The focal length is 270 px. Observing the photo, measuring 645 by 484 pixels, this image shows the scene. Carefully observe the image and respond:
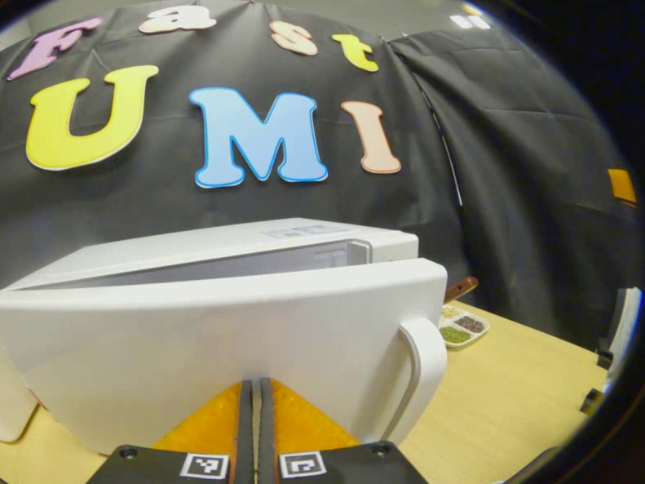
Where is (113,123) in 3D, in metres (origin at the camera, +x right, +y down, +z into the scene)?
(-0.438, -0.328, 0.390)

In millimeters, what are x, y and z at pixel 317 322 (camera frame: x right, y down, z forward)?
(-1, 50, 137)

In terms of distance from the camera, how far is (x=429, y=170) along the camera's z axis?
97.4 cm

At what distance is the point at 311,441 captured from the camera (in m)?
0.07

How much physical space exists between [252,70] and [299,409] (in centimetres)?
85.5

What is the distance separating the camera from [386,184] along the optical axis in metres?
0.83

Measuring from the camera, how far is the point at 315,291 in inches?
5.37

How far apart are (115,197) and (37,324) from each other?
18.55 inches

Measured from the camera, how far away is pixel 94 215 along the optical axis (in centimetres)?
38.9

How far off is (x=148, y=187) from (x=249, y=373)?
1.715ft

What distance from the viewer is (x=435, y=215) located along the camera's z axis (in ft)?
3.15

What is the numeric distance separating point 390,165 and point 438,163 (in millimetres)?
307

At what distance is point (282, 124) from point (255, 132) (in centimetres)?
8.9

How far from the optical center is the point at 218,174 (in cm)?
55.1

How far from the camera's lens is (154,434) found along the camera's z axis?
0.335 feet

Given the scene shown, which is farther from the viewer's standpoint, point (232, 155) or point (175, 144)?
point (232, 155)

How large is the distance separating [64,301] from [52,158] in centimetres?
54.2

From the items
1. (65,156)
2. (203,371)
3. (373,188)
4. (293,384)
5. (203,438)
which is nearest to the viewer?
(203,438)

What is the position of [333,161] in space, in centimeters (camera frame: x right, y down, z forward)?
(4.3, -26.4, 72.6)

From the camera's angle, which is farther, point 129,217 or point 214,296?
point 129,217

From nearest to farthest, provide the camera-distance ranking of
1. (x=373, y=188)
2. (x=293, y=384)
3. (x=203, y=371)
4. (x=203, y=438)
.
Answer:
(x=203, y=438), (x=203, y=371), (x=293, y=384), (x=373, y=188)

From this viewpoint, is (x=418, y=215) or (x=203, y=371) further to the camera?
(x=418, y=215)

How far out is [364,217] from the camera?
0.77m
